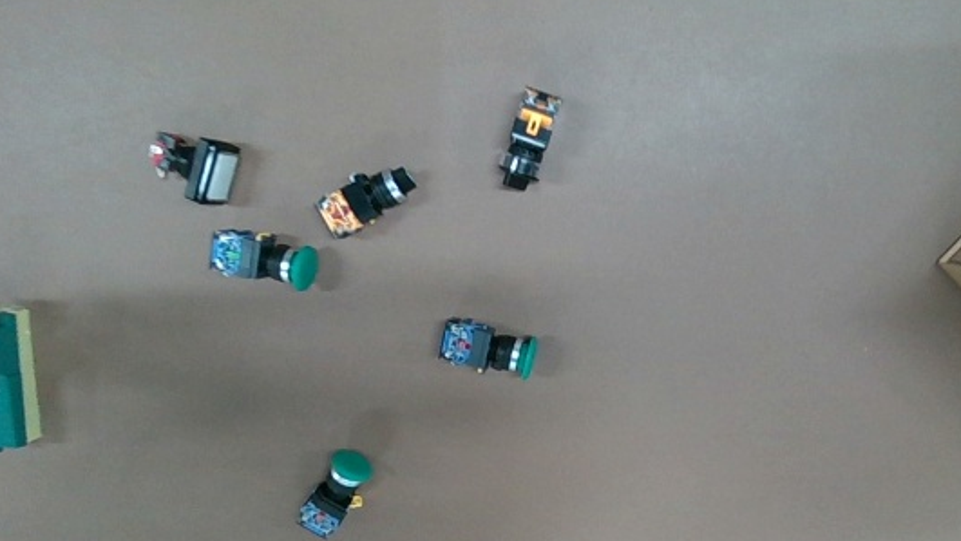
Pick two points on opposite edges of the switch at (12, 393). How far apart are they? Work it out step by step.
Real size ≈ 12.2 cm
Edges: (12, 308), (12, 447)
Size in pixels = 447 - 308 = 139 px
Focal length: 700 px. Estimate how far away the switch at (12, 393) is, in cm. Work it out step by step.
Distance = focal length × real size / size in pixels = 700 × 12.2 / 139 = 61.4 cm
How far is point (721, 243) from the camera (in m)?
0.590
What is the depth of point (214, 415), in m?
0.631
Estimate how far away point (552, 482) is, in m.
0.647
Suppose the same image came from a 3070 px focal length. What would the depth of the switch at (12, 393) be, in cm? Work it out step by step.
Distance = focal length × real size / size in pixels = 3070 × 12.2 / 139 = 269.5 cm
